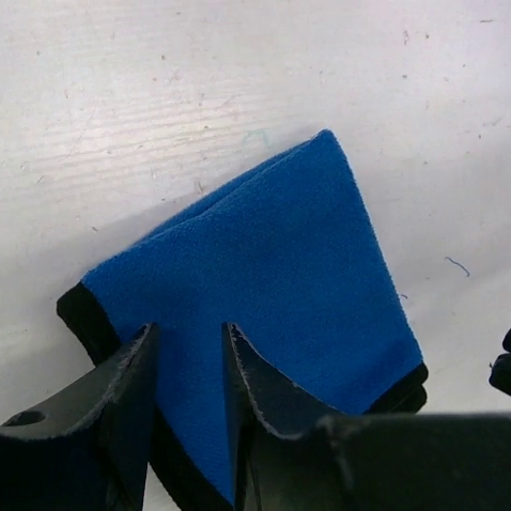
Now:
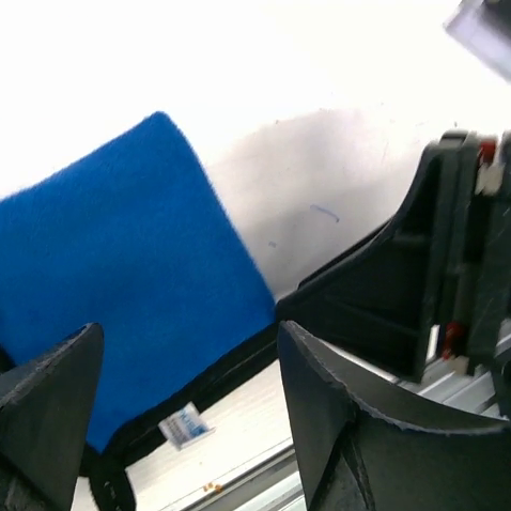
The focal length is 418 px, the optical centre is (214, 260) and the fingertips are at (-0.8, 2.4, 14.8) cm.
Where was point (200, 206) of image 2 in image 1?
[362, 242]
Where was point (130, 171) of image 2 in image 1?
[302, 201]
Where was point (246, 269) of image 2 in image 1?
[395, 312]
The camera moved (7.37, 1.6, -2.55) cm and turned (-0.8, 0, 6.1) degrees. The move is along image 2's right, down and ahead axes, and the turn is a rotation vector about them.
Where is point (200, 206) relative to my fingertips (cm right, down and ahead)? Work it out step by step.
Match in image 1: (362, 242)
Lens distortion: small
Corrected for the turn = (362, 242) rotated by (0.8, 0, -6.1) degrees = (359, 221)
Disparity in x = 359 − 200 = 159 px
Pixels from centre = 359 − 214 = 145 px
Depth = (focal length × move right − pixels from centre × move ahead) / disparity = (418 × 7.37 − 145 × (-2.55)) / 159 = (3080.66 − (-369.75)) / 159 = 3450.41 / 159 = 21.7 cm
Right of the camera = (x − centre x) × depth / focal length = (200 − 214) × 21.7 / 418 = -0.7 cm
Down from the camera = (y − centre y) × depth / focal length = (206 − 260) × 21.7 / 418 = -2.8 cm
From the fingertips = (right, down, depth) − fingertips = (-0.7, -2.8, 21.7) − (-0.8, 2.4, 14.8) = (0.1, -5.2, 6.9) cm
Would closing now pinch that exact spot? no
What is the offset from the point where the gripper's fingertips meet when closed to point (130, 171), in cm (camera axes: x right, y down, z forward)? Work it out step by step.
Match in image 1: (302, 201)
Lens distortion: small
Corrected for the turn = (302, 201) rotated by (0.8, 0, -6.1) degrees = (295, 186)
Disparity in x = 295 − 130 = 165 px
Pixels from centre = 295 − 214 = 81 px
Depth = (focal length × move right − pixels from centre × move ahead) / disparity = (418 × 7.37 − 81 × (-2.55)) / 165 = (3080.66 − (-206.55)) / 165 = 3287.21 / 165 = 19.9 cm
Right of the camera = (x − centre x) × depth / focal length = (130 − 214) × 19.9 / 418 = -4.0 cm
Down from the camera = (y − centre y) × depth / focal length = (171 − 260) × 19.9 / 418 = -4.2 cm
From the fingertips = (right, down, depth) − fingertips = (-4.0, -4.2, 19.9) − (-0.8, 2.4, 14.8) = (-3.2, -6.6, 5.1) cm
Would closing now pinch that exact spot? no
